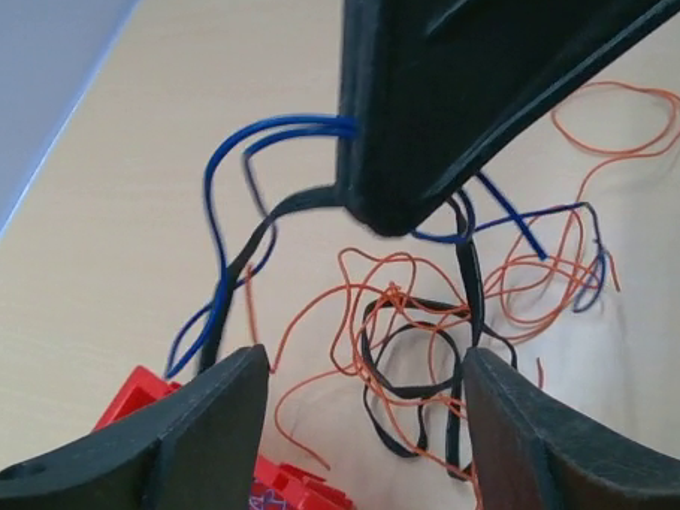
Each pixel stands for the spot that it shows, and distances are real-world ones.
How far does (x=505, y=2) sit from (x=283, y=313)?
331mm

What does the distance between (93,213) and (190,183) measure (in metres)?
0.106

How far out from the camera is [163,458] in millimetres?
84

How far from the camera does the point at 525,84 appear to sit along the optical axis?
0.358 feet

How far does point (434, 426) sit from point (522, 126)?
0.827 ft

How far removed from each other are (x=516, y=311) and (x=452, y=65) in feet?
0.863

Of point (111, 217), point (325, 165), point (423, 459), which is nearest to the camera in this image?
point (423, 459)

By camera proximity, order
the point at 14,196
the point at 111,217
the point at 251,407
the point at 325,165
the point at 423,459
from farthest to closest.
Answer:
the point at 14,196 > the point at 111,217 > the point at 325,165 > the point at 423,459 > the point at 251,407

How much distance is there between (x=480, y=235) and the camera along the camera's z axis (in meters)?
0.382

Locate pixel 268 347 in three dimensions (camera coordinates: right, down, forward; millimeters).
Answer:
(-49, 64, 406)

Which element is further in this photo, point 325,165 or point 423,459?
point 325,165

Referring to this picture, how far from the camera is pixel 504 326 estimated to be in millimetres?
343

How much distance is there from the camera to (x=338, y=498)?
30.8 cm

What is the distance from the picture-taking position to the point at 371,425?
34.6 cm

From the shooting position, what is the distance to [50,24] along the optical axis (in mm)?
638

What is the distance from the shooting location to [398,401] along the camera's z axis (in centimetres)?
34.6

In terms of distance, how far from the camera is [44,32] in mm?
632

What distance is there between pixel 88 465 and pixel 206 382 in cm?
4.2

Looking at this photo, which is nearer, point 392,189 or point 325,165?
point 392,189

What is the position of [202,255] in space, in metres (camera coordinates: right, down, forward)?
(-0.109, 0.001, 0.477)

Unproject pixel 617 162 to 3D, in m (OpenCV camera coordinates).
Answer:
(0.179, -0.060, 0.367)

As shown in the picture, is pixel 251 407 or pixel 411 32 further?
pixel 251 407

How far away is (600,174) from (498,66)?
0.296 metres
